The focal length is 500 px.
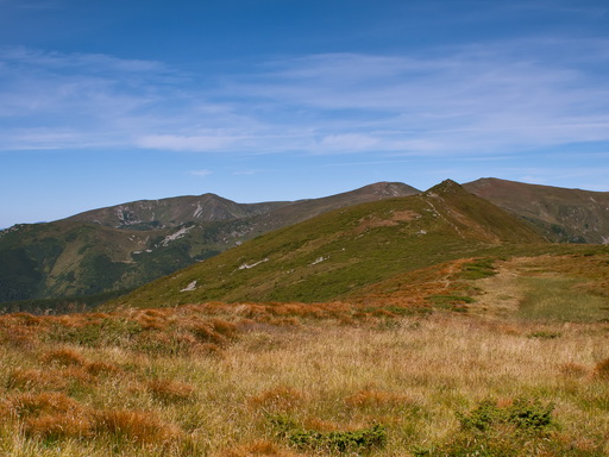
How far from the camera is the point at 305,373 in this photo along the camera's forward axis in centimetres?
941

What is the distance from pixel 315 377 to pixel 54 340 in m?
7.01

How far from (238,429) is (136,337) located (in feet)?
24.9

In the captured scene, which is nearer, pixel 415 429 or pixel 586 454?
pixel 586 454

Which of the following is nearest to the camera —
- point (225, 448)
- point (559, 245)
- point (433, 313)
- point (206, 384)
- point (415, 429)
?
point (225, 448)

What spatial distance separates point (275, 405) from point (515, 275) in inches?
1823

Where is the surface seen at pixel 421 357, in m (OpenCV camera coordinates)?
(2.77, 3.08, 11.60)

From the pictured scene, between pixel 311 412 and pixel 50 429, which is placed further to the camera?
pixel 311 412

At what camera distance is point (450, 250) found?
77.6 m

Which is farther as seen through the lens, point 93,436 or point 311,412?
point 311,412

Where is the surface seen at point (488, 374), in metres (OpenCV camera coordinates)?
(3.63, 2.90, 9.66)

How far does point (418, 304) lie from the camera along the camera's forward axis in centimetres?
3273

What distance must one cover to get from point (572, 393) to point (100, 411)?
770cm

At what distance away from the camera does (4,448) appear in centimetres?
457

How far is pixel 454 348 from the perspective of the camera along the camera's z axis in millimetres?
13229

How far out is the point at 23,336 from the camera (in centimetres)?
1200

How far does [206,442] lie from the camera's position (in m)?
5.52

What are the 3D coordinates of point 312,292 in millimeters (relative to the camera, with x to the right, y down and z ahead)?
(1219, 9912, 75694)

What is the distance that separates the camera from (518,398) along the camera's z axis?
7230mm

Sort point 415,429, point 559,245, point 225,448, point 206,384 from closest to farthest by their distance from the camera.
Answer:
point 225,448
point 415,429
point 206,384
point 559,245

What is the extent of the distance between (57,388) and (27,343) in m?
4.41

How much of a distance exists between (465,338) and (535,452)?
34.9ft

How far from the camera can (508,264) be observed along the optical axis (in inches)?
2153
